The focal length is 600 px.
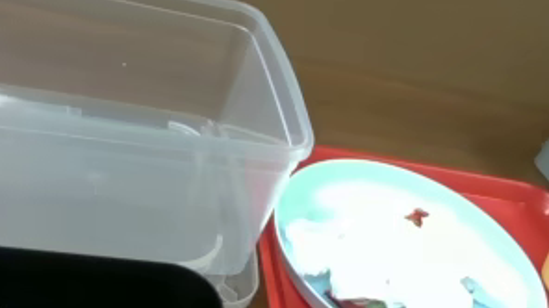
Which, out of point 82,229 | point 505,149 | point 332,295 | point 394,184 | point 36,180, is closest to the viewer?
point 36,180

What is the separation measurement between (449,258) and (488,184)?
0.124 metres

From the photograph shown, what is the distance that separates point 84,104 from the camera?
1.461ft

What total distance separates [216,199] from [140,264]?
0.154 feet

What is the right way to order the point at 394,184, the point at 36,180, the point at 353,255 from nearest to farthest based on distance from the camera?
the point at 36,180 → the point at 353,255 → the point at 394,184

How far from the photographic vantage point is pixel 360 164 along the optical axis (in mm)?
461

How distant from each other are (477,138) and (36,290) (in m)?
0.468

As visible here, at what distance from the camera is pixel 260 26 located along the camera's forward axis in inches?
15.94

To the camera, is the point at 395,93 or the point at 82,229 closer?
the point at 82,229

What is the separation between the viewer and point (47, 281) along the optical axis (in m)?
0.282

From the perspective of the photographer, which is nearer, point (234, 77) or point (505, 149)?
point (234, 77)

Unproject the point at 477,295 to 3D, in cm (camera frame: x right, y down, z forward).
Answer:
(13.5, 9.4, 39.6)

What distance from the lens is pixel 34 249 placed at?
278 millimetres

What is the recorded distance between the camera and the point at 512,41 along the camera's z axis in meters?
0.696

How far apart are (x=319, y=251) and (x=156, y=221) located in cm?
11.2

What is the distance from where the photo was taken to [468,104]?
2.259 ft

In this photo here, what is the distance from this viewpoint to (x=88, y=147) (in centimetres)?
26.1

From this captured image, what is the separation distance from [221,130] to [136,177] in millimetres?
183

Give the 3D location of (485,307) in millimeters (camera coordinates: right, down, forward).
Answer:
(138, 100, 391)

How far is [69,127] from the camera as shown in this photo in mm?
257

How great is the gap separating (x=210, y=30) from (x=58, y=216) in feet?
0.622

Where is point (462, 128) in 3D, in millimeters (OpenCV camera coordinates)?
(200, -27, 627)

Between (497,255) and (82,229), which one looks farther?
(497,255)
